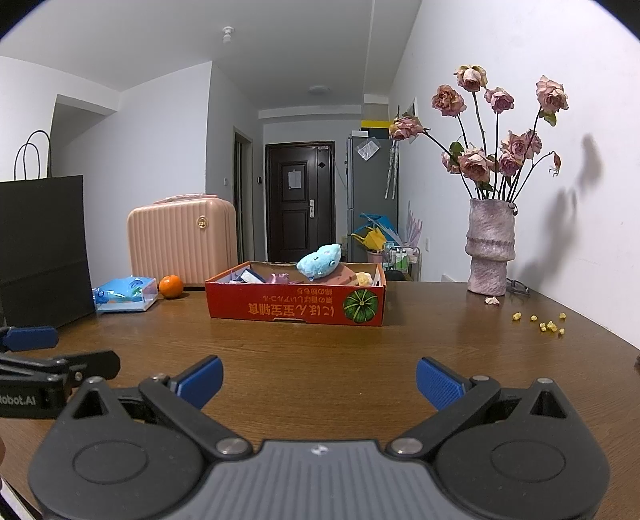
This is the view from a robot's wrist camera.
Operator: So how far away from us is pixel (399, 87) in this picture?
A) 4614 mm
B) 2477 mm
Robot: B) 2477 mm
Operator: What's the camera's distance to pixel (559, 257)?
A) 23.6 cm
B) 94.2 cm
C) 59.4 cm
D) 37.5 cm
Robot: C) 59.4 cm
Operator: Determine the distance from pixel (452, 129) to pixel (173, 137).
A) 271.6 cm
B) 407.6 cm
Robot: A) 271.6 cm
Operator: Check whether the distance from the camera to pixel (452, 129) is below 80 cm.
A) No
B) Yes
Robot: A) No
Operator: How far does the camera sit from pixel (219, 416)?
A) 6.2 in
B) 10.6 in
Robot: B) 10.6 in
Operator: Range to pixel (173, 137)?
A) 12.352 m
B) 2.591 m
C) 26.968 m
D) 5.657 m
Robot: B) 2.591 m
